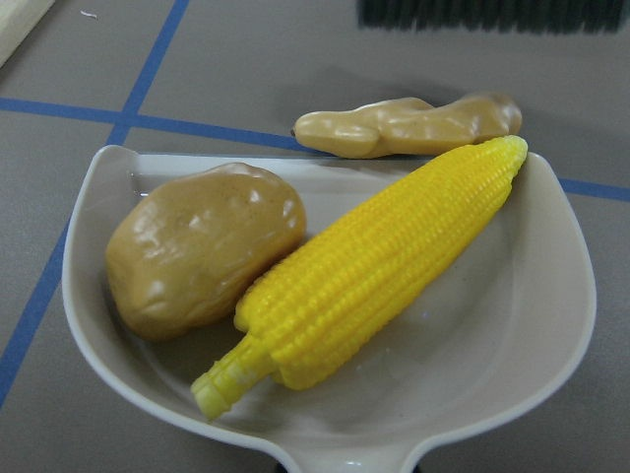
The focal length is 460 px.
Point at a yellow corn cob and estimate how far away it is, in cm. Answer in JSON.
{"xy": [307, 315], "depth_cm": 17.2}
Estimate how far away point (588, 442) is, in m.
0.203
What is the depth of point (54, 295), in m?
0.225
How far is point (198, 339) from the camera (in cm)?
21.3
